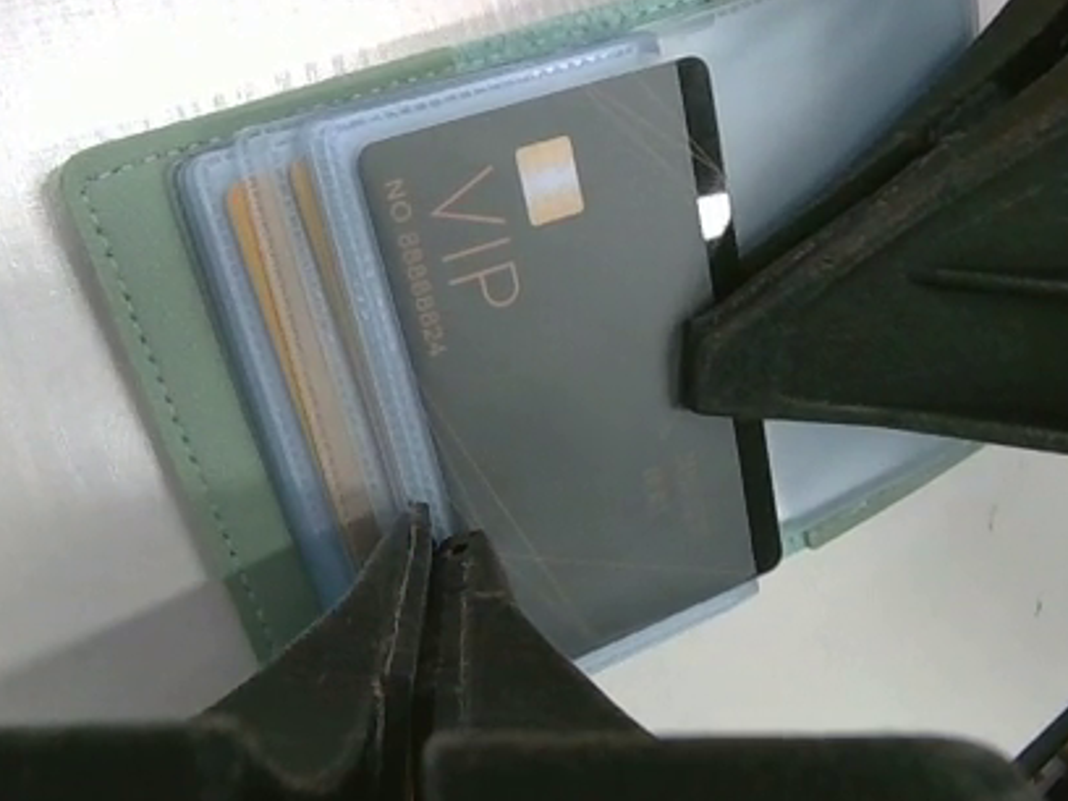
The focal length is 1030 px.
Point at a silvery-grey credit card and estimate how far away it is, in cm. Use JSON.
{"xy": [556, 231], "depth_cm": 14.9}
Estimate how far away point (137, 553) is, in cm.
14.0
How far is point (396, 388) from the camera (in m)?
0.145
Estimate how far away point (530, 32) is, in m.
0.164
